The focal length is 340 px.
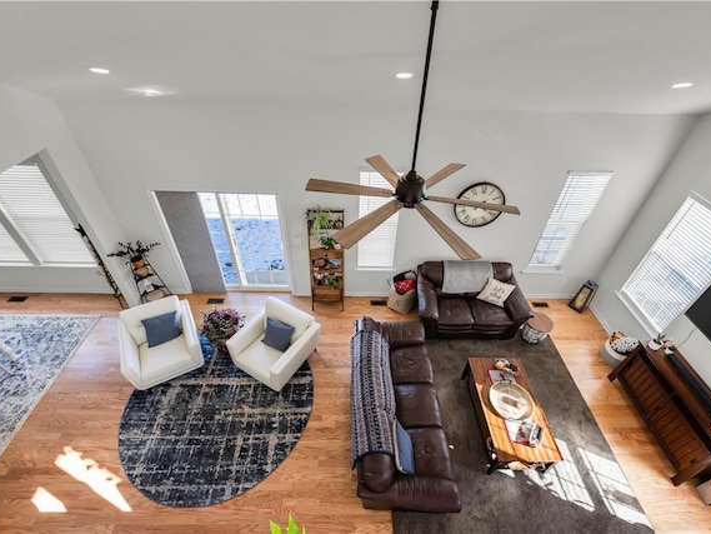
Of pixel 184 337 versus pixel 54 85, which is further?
pixel 184 337

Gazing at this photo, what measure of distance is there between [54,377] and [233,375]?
2.42 meters

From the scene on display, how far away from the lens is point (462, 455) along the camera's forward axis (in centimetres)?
400

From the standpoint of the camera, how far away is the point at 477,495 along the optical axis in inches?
145

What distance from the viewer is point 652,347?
4268mm

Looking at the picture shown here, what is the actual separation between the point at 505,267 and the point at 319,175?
11.2ft

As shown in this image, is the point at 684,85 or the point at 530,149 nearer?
the point at 684,85

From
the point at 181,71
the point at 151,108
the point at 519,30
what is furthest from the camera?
the point at 151,108

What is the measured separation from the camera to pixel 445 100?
148 inches

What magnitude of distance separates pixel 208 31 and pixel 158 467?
14.3ft

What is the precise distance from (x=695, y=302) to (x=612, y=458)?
216 cm

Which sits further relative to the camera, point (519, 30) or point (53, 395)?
point (53, 395)

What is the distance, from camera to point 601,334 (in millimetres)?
5517

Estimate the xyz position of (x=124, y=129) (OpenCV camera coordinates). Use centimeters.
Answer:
(-300, -179, 450)

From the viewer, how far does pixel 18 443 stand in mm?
4121

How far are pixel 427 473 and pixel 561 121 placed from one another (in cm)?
462

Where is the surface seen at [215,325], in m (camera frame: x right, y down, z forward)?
(-1.97, 0.83, 4.83)

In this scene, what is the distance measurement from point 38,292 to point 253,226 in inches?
160

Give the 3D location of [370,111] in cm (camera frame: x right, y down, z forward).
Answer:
(20, -198, 428)

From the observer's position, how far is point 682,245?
439 centimetres

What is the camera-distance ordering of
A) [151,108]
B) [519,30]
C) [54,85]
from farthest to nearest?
[151,108] > [54,85] > [519,30]

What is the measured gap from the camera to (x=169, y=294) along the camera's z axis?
612cm

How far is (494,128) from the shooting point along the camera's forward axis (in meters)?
4.42
